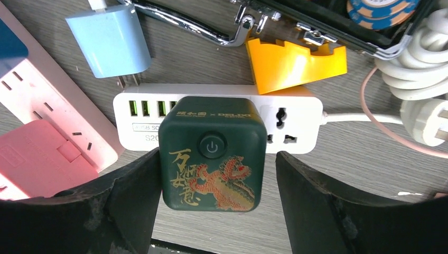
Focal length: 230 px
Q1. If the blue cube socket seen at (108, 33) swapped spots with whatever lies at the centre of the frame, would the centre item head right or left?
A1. left

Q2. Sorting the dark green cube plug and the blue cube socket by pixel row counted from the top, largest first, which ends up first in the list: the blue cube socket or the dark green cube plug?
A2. the dark green cube plug

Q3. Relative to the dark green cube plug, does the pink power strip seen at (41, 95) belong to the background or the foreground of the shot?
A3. the background

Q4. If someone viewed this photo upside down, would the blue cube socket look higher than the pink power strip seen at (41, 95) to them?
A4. no

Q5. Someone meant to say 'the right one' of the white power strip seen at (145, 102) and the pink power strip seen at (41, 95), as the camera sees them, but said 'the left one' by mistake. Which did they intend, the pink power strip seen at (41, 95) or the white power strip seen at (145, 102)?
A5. the white power strip

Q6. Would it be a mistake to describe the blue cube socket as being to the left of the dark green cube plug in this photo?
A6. no

